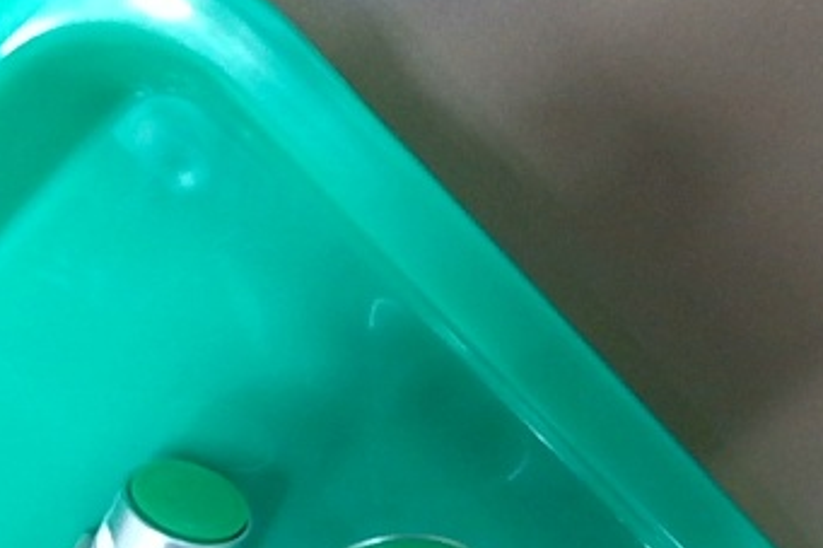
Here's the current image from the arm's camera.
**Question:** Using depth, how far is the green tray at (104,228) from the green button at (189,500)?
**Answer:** It's about 5.6cm.

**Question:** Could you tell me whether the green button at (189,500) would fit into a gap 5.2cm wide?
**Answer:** yes

